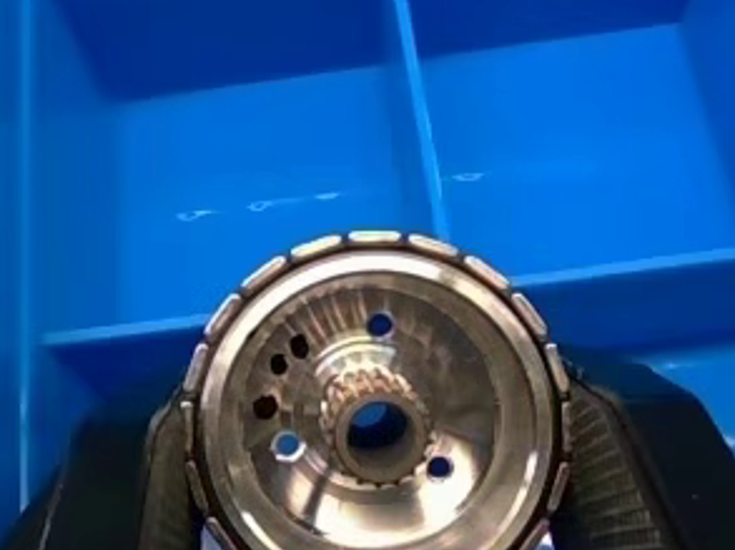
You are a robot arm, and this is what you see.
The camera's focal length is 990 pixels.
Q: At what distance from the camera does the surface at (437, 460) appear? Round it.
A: 10 centimetres
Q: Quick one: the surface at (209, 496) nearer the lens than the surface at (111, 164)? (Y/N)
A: Y
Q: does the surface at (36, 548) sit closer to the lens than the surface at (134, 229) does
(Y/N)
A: Y
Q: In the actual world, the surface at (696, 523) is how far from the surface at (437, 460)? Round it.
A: 3 centimetres
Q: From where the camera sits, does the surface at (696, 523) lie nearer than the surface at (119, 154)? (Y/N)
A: Y
